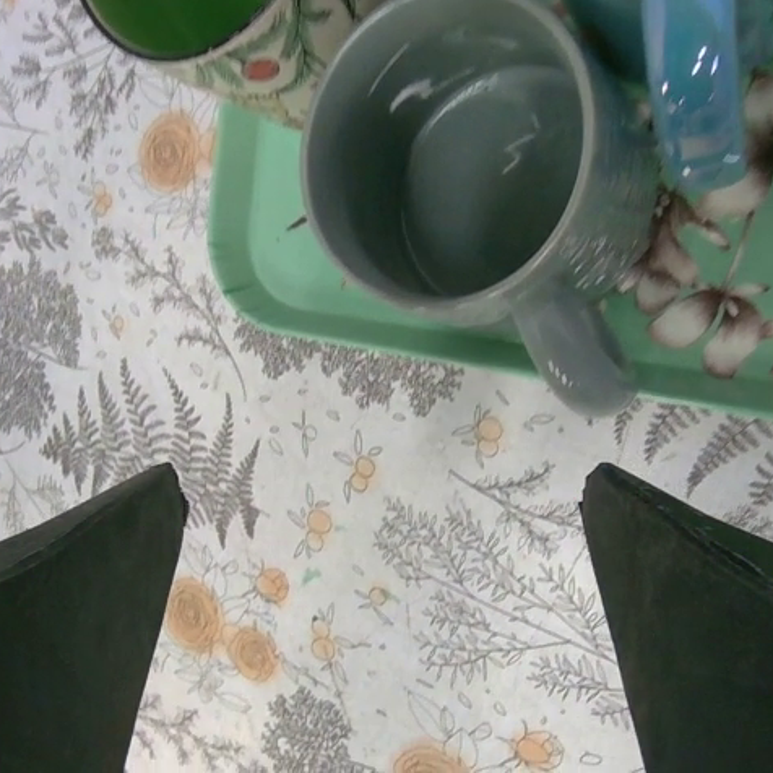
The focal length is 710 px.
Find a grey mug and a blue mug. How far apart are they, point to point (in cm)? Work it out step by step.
Grey mug: at (481, 168), depth ≈ 27.5 cm
Blue mug: at (681, 41), depth ≈ 15.1 cm
Offset in the image plane ≈ 2.9 cm
Depth offset = 27.5 - 15.1 = 12.4 cm
Straight-line distance = √(offset in the image plane² + depth offset²) = √(2.9² + 12.4²) = 12.7 cm
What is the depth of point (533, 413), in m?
0.279
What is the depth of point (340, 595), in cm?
32.5
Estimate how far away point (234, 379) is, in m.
0.344
